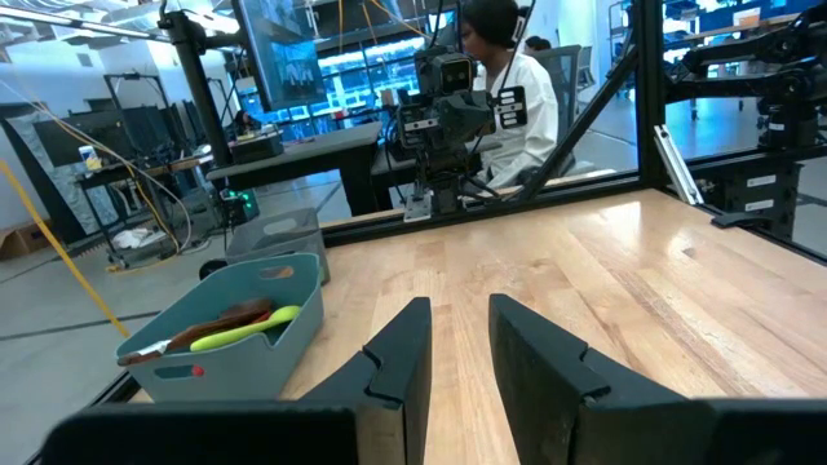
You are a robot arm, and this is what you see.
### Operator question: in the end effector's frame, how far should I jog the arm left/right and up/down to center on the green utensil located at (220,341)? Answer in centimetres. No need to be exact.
left 18 cm, then down 16 cm

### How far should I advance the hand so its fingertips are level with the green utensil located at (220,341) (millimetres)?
approximately 216 mm

